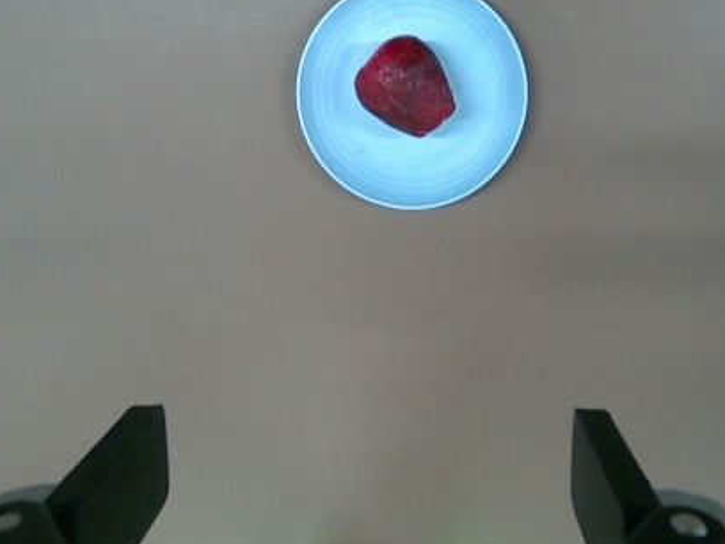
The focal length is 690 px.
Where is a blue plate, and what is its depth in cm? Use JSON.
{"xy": [393, 168], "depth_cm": 61.8}
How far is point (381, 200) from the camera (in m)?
0.613
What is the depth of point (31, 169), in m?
0.651
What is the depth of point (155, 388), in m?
0.687
